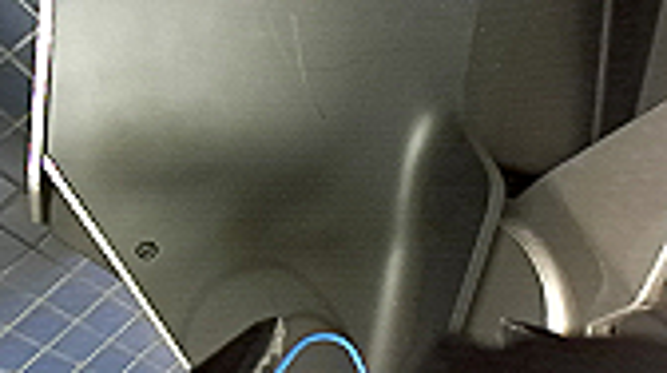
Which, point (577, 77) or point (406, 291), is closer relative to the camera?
point (406, 291)

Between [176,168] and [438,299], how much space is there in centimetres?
16.8

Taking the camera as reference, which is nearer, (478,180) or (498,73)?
(478,180)

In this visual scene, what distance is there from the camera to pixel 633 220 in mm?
157

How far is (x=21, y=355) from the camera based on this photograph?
0.460m

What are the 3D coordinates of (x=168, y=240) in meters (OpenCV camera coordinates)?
(-0.080, 0.022, 0.177)

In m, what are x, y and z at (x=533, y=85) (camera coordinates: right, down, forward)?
(0.171, -0.092, 0.295)

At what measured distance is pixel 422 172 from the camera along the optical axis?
0.715ft

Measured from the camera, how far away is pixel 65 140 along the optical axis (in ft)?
0.501

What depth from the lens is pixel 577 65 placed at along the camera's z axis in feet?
1.019

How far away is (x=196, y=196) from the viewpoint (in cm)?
17.9

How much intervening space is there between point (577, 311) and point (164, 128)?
216 mm

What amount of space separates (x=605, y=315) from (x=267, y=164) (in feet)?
0.579

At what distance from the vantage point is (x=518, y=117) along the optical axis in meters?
0.293

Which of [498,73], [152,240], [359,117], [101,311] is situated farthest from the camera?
[101,311]

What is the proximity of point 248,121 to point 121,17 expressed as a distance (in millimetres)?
69

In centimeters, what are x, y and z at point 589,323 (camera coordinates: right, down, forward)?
(12.2, 6.0, 16.6)

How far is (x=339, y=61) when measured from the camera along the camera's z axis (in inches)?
7.76

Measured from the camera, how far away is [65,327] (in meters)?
0.471

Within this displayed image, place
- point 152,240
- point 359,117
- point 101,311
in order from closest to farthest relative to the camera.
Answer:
point 152,240 < point 359,117 < point 101,311

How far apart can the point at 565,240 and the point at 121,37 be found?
231mm

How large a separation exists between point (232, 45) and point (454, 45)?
5.37 inches
